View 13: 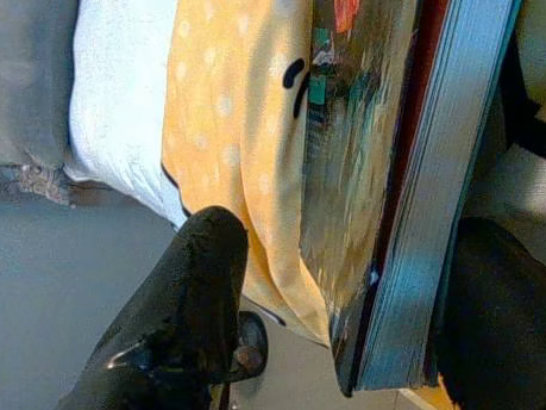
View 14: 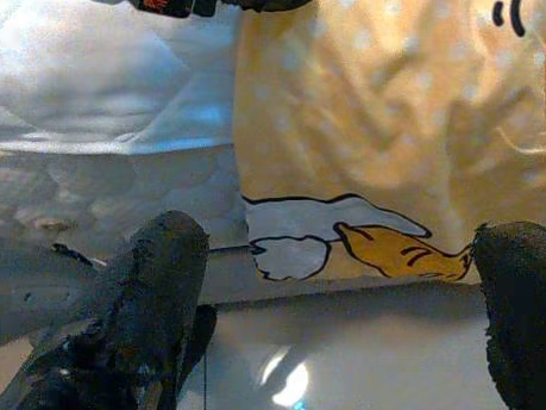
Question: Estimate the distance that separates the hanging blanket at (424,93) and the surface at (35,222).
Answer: The distance is about 37.9 centimeters.

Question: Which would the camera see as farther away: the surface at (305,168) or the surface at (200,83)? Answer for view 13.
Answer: The surface at (200,83).

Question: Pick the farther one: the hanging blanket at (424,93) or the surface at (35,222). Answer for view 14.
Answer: I think the surface at (35,222).

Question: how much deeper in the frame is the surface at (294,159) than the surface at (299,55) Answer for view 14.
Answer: Estimated 5.6 centimeters.

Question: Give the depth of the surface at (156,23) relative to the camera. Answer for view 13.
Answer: 50.2 centimeters or so.

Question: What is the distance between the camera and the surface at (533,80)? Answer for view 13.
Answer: Close to 8.7 centimeters.

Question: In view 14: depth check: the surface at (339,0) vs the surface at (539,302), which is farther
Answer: I'd go with the surface at (339,0).

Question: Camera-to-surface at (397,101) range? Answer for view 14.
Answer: I'd estimate 31.0 centimeters.

